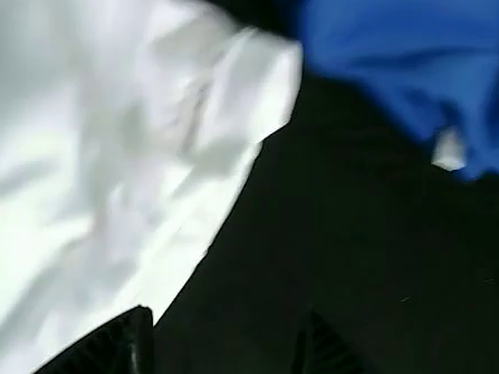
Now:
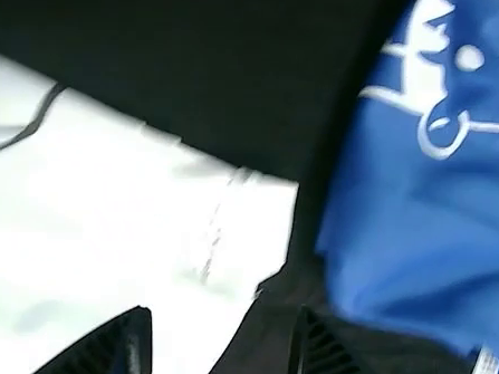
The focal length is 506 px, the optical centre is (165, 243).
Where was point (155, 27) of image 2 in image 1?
out of view
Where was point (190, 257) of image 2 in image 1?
[123, 14]
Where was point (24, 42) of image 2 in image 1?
out of view
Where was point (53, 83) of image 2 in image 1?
out of view
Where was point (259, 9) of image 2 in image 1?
out of view
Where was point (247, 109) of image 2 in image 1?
out of view
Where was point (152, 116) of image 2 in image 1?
out of view
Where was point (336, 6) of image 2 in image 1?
out of view
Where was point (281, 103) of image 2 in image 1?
out of view
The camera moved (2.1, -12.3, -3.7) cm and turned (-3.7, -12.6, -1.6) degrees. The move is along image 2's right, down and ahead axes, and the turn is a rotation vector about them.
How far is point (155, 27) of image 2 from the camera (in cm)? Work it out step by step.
In image 1: out of view, so can't triangulate
Depth ≈ 23.7 cm
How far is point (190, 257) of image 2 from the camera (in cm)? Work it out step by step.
In image 1: (123, 14)
Lens distortion: small
With the camera's turn undone = (123, 14) rotated by (3.7, 12.6, 1.6) degrees = (242, -28)
Shift in y = -28 − 257 = -285 px
Pixels from centre = -28 − 243 = -271 px
Depth = (focal length × move down − pixels from centre × move ahead) ÷ shift = (506 × (-12.3) − (-271) × (-3.7)) ÷ (-285) = (-6223.8 − 1002.7) ÷ (-285) = -7226.5 ÷ (-285) = 25.4 cm
